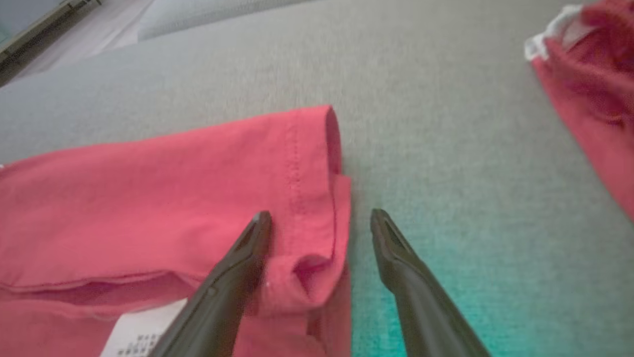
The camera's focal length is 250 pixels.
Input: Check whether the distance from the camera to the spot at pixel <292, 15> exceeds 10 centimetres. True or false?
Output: true
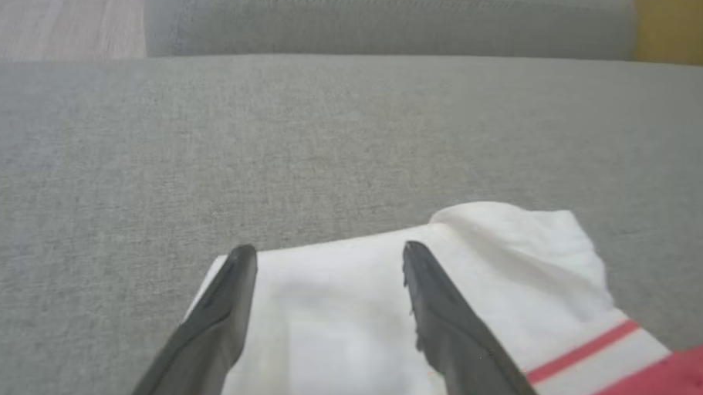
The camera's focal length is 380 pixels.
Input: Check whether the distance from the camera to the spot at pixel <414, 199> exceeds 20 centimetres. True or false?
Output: false
